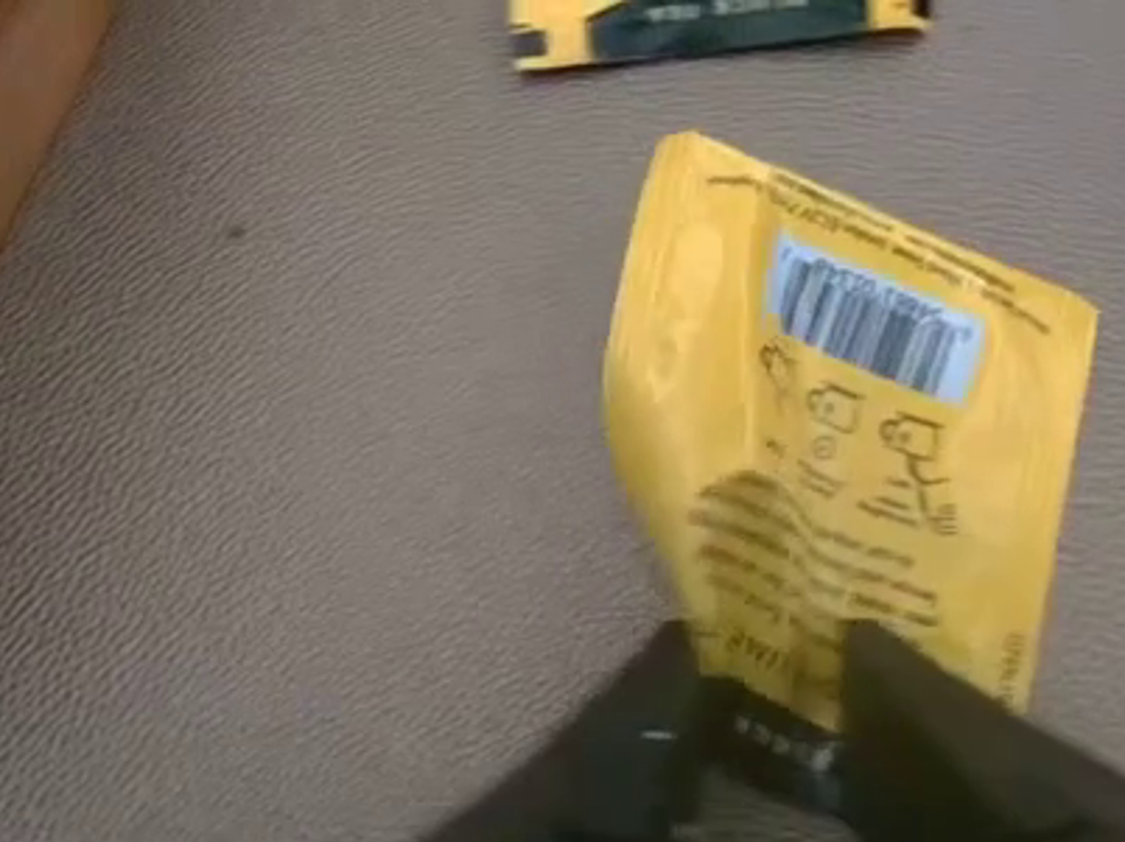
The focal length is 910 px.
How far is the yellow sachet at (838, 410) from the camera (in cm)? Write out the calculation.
True span ≈ 4.9 cm
Edge pixels: (786, 707), (874, 211)
Span in the image = √((874 − 786)² + (707 − 211)²) = 504 px
Distance from the camera = focal length × true span / span in the image = 910 × 4.9 / 504 = 8.8 cm
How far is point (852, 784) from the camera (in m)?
0.088
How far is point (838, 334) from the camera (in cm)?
8.8
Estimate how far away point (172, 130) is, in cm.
10.3
